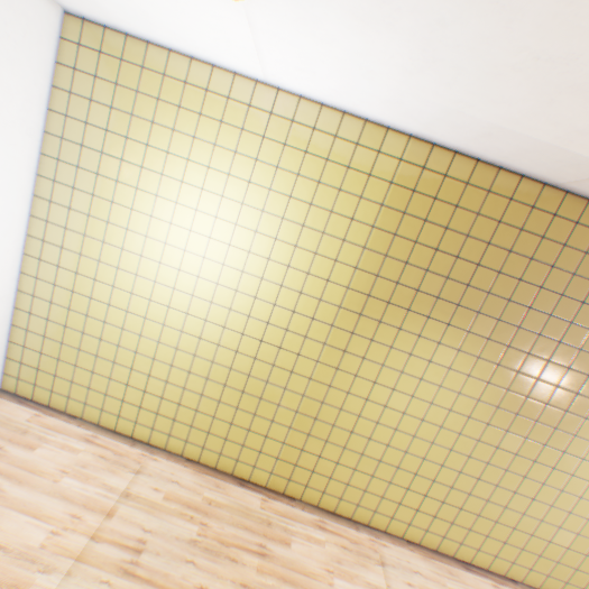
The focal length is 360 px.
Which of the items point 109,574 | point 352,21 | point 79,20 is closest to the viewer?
point 352,21

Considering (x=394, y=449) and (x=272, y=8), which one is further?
(x=394, y=449)

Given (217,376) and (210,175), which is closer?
(210,175)

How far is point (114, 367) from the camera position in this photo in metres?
4.27

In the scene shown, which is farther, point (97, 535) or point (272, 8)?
point (97, 535)

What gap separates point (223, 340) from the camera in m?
4.17

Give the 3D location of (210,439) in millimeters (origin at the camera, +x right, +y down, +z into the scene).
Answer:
(-1077, 1845, 4401)

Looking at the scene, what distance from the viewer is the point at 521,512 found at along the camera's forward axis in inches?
175

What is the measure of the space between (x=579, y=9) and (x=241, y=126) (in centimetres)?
279

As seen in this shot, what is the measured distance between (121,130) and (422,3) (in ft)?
10.3

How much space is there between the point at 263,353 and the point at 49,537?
261 cm

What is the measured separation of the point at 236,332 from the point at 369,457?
2.24 metres

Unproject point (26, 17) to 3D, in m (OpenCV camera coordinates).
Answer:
(-2.42, -2.49, 3.21)

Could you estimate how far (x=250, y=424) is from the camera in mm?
4347

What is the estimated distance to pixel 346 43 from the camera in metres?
2.46

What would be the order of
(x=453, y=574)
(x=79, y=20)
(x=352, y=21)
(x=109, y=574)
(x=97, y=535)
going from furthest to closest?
(x=453, y=574) → (x=79, y=20) → (x=97, y=535) → (x=109, y=574) → (x=352, y=21)

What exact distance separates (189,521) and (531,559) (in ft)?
14.1

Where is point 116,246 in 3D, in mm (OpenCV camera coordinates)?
(-2049, -544, 4007)

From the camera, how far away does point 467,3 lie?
5.86 ft

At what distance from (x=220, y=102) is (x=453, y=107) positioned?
86.7 inches

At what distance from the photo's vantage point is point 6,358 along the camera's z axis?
14.1 feet

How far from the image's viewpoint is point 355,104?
345 cm

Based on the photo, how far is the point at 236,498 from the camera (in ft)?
13.5
